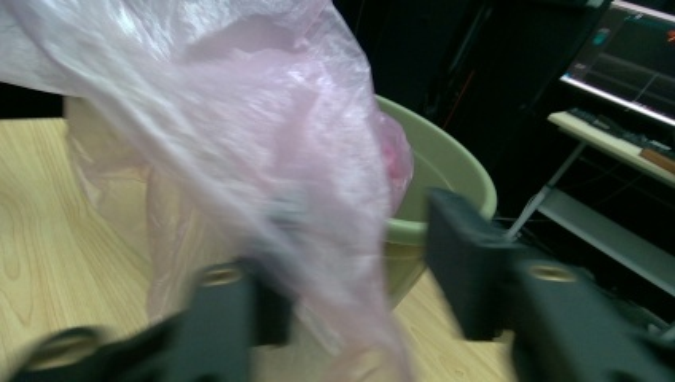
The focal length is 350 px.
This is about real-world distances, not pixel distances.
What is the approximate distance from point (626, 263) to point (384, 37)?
4.863 ft

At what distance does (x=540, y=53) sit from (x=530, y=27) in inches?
7.41

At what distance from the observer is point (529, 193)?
183.3cm

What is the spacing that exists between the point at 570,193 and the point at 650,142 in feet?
1.444

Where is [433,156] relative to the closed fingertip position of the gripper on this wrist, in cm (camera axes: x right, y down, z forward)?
(8.1, -4.1, 20.5)

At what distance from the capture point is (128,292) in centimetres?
30.3

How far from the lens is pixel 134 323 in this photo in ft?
0.930

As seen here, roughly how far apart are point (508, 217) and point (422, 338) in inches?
71.67

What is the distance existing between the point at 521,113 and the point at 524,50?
0.326m

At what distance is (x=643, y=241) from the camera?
1532 mm

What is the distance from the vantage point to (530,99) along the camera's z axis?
4.836 ft

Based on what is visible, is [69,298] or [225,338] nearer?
[225,338]

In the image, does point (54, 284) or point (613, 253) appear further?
point (613, 253)

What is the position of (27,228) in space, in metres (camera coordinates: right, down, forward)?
(-0.291, 0.034, 0.324)

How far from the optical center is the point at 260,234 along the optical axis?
0.264 feet

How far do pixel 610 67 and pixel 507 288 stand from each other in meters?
1.881

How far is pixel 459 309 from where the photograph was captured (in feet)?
0.266

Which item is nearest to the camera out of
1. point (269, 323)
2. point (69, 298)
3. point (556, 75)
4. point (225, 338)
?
point (225, 338)

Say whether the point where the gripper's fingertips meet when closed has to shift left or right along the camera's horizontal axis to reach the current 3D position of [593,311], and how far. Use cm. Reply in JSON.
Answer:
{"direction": "right", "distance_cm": 3.3}

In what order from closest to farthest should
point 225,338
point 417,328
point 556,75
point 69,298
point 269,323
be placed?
point 225,338
point 269,323
point 69,298
point 417,328
point 556,75

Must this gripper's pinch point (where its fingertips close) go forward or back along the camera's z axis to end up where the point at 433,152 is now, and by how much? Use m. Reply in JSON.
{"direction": "forward", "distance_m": 0.205}

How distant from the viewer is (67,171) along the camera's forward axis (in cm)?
39.7

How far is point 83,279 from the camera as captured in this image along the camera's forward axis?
300 millimetres

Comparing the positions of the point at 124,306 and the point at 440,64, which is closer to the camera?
the point at 124,306

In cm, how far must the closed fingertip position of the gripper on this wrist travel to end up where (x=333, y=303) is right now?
3.2

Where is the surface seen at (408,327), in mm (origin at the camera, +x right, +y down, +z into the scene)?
(79, 147, 375)

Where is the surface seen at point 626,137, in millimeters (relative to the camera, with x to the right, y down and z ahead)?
(1129, -211, 1332)
